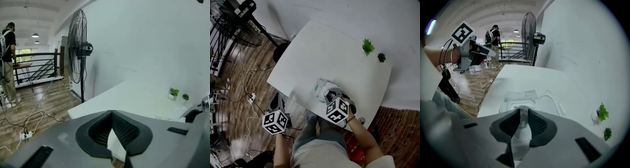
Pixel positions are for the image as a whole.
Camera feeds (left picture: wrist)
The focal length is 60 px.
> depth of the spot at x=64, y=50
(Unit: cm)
194.7 cm
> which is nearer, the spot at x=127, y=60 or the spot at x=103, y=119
The spot at x=103, y=119
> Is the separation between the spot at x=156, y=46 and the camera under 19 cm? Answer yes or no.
No
